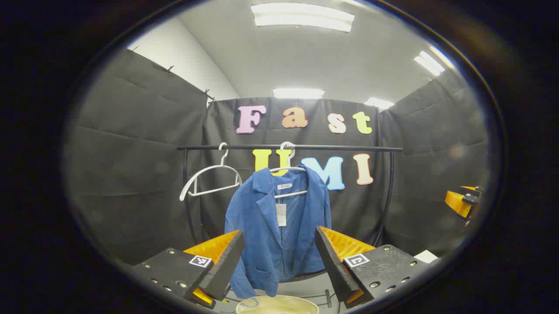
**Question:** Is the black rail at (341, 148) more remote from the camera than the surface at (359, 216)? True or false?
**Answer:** False.

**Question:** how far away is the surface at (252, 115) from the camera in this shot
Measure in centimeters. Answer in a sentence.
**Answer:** The surface at (252, 115) has a depth from the camera of 129.9 cm.

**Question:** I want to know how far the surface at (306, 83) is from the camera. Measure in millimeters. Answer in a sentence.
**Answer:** In camera coordinates, the surface at (306, 83) has a depth of 2690 mm.

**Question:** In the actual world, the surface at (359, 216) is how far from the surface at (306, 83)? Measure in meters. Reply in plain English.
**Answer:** Straight-line distance, the surface at (359, 216) to the surface at (306, 83): 3.057 m.

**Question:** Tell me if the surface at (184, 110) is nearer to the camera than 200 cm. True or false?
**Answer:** True.

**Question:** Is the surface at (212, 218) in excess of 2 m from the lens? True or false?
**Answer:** False.

